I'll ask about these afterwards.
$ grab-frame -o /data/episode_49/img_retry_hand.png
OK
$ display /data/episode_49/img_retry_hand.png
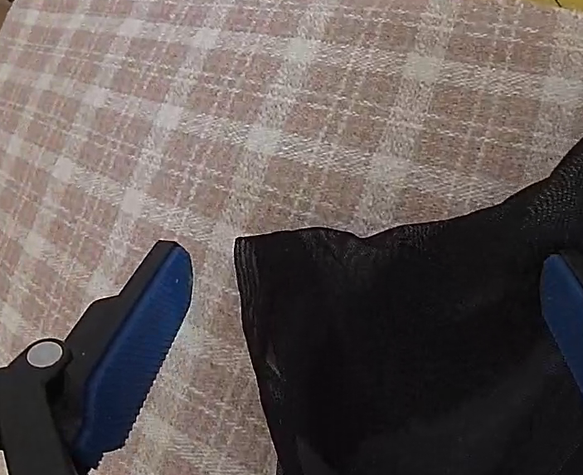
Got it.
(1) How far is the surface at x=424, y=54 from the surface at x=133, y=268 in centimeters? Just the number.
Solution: 13.3
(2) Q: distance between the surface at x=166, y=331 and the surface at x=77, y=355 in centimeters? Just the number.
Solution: 2.6
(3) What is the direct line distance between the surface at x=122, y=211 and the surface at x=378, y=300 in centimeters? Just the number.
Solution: 11.4
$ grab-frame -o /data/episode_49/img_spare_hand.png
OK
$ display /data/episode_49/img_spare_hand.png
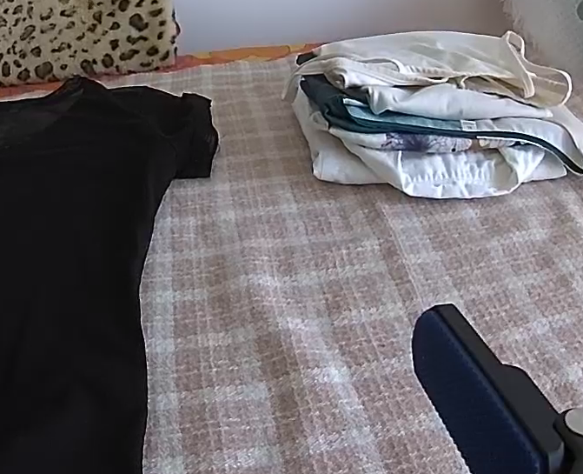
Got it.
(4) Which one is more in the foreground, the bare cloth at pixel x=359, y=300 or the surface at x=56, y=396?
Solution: surface at x=56, y=396
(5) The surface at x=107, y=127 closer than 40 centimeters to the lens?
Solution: No
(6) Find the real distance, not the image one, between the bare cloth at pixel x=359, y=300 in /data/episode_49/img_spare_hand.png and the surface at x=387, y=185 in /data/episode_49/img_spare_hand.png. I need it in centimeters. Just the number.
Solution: 12.2
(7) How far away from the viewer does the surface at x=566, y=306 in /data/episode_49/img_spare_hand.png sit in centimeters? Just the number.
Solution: 29.8
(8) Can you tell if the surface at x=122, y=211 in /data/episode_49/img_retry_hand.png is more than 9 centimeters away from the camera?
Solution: Yes
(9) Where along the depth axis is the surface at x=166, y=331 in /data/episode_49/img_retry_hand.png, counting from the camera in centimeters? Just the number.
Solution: 10.3
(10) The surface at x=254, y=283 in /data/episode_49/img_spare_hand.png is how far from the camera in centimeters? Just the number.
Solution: 32.2
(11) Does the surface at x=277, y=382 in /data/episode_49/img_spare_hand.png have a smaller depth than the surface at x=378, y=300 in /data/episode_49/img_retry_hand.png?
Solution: No
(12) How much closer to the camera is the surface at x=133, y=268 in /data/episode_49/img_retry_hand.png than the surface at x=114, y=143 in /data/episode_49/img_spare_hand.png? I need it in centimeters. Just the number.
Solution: 25.4
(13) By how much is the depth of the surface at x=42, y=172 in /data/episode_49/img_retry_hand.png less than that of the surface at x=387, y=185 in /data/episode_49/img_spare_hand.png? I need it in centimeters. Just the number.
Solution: 17.7
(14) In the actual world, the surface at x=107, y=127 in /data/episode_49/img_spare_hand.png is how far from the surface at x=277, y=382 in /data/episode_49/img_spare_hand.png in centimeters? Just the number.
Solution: 31.8
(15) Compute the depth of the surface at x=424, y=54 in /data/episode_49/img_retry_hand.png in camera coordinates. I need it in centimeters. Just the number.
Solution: 16.2
